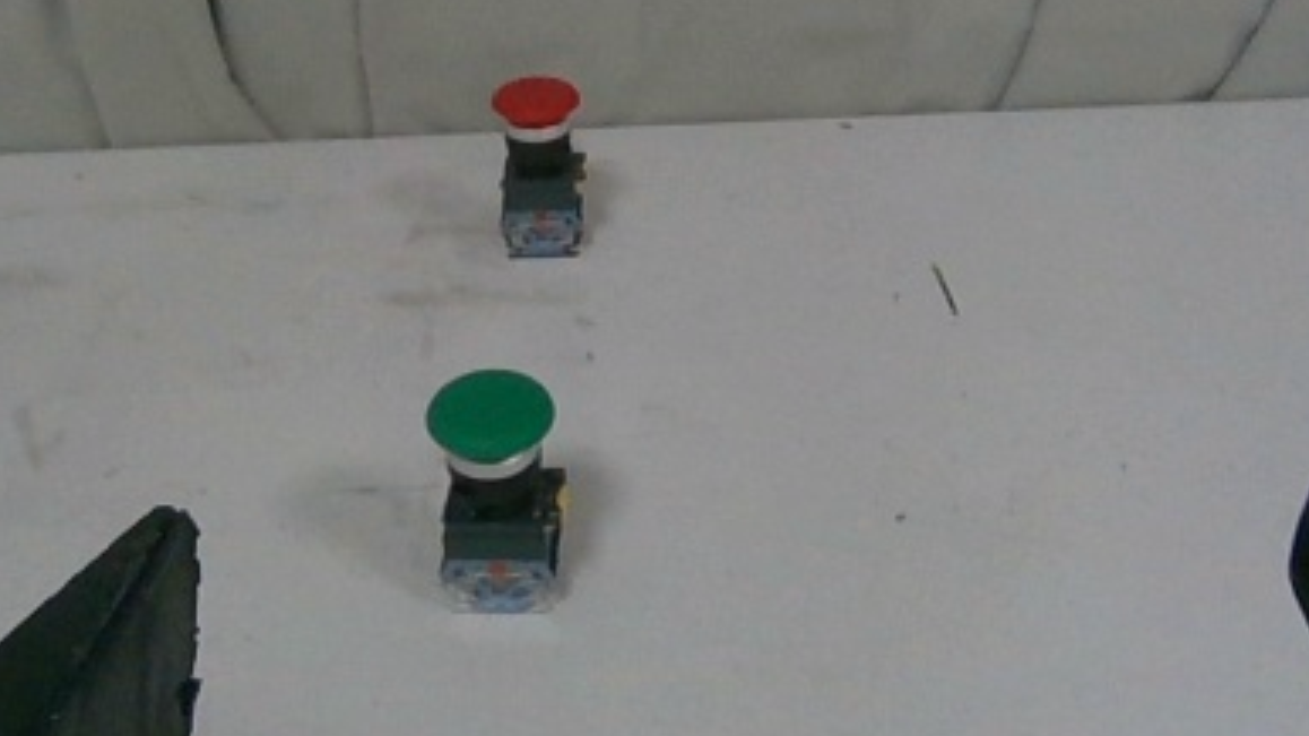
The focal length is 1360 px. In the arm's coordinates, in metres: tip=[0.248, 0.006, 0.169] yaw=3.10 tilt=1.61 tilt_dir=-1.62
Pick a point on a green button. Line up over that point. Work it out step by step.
Green button: at (490, 479)
Going straight down, the gripper lands: below the picture
Offset right in the picture ≈ -0.043 m
Offset up in the picture ≈ 0.234 m
Picture right, in the arm's axes = (cos(yaw), sin(yaw)) = (cos(3.10), sin(3.10)) = (-0.999, 0.042)
Picture up, in the arm's axes = (-sin(yaw), cos(yaw)) = (-0.042, -0.999)
Move = offset right * picture right + offset up * picture up = -0.043 * (-0.999, 0.042) + 0.234 * (-0.042, -0.999) = (0.033, -0.236) m
Target = tip + move = (0.248, 0.006) + (0.033, -0.236) = (0.281, -0.230) m
Distance to move = sqrt(0.033^2 + (-0.236)^2) = 0.238 m
Lined up before the move (within 0.02 m)? 0.238 >= 0.02, so no
